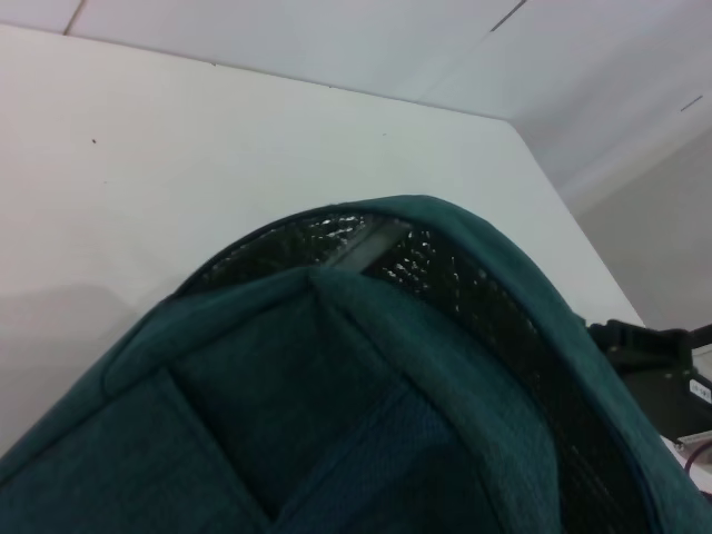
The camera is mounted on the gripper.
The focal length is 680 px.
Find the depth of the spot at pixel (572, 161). 114.6 centimetres
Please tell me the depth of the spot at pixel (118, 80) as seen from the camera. 41.0 centimetres
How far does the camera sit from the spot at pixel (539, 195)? 82.5 centimetres
